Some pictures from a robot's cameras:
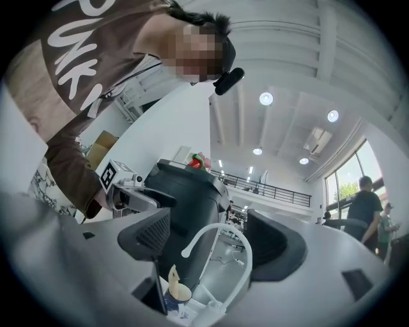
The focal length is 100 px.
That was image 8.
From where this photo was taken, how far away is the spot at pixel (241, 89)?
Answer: about 4.0 m
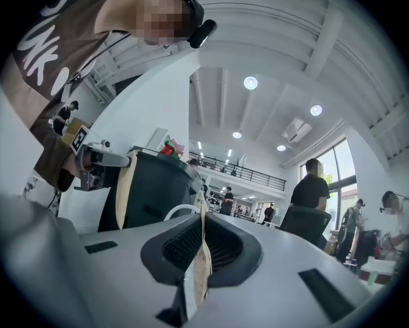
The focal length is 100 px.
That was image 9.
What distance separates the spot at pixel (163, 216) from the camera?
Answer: about 0.5 m
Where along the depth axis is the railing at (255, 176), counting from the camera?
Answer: about 6.4 m
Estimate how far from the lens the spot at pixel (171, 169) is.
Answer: about 0.6 m
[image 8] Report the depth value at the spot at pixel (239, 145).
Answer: about 7.2 m
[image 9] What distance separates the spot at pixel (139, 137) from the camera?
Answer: about 0.7 m
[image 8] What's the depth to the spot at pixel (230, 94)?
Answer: about 4.4 m
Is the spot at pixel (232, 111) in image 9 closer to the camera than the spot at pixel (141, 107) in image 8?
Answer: no
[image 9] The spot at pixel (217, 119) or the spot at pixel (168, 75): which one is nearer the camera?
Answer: the spot at pixel (168, 75)
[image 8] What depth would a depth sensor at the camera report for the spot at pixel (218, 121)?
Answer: about 6.0 m
